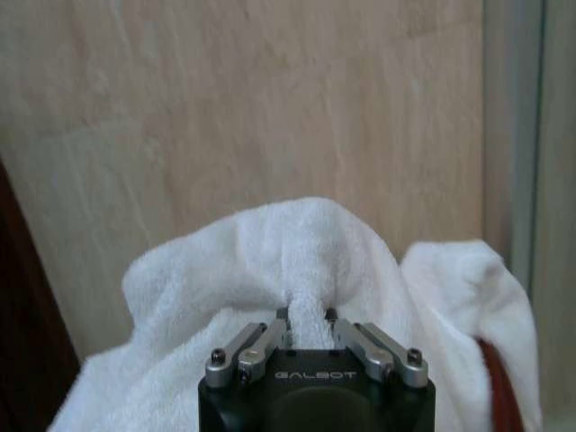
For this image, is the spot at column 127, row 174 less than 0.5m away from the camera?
Yes.
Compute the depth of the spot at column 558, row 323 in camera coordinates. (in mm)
The spot at column 558, row 323 sits about 322mm away.
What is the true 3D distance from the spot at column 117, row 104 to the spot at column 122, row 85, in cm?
1.4cm or so.
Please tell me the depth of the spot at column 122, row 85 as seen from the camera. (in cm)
27.0cm, roughly.
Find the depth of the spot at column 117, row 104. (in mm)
Roughly 273mm.
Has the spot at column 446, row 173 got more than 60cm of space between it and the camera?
No.
